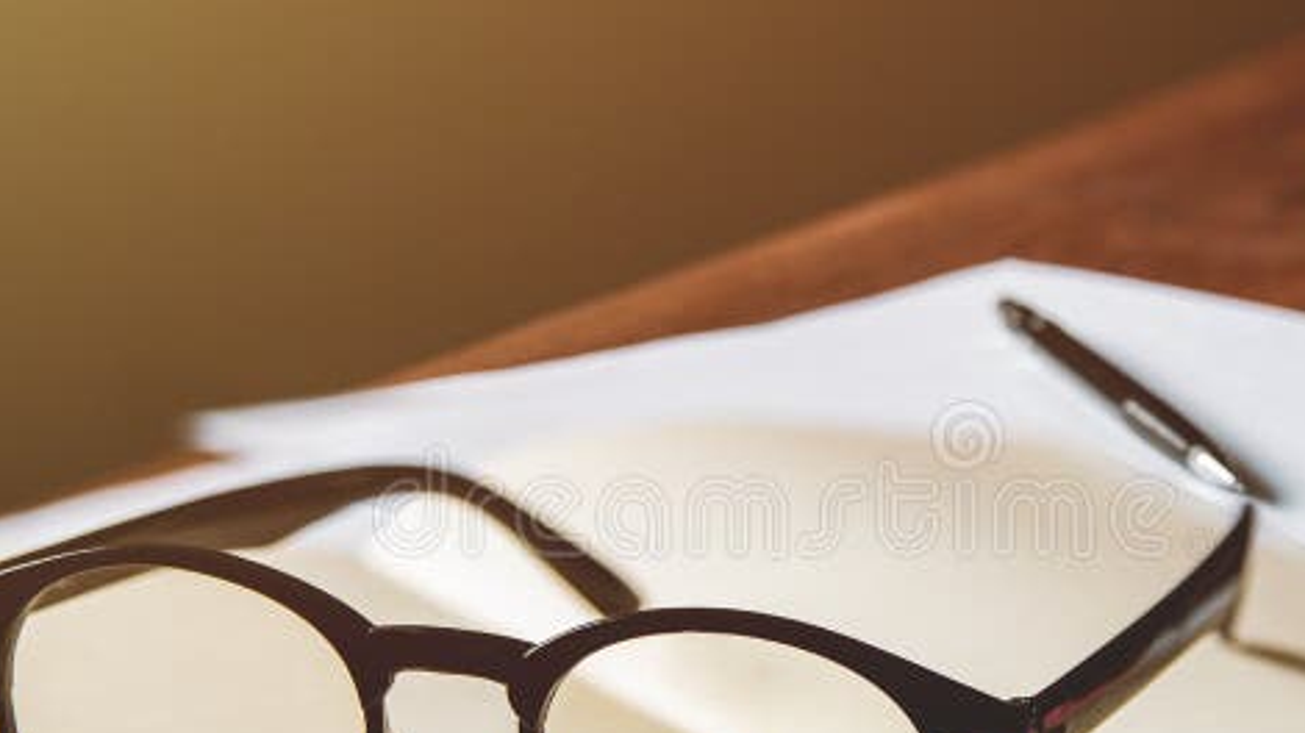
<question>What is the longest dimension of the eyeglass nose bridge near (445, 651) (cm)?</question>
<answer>2.0 cm.</answer>
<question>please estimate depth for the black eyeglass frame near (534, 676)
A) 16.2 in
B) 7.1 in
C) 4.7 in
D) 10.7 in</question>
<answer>A) 16.2 in</answer>
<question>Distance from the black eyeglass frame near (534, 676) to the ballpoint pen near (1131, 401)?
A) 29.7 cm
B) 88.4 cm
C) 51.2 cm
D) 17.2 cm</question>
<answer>D) 17.2 cm</answer>
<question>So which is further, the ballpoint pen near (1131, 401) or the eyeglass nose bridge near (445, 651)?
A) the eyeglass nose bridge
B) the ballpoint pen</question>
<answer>B) the ballpoint pen</answer>
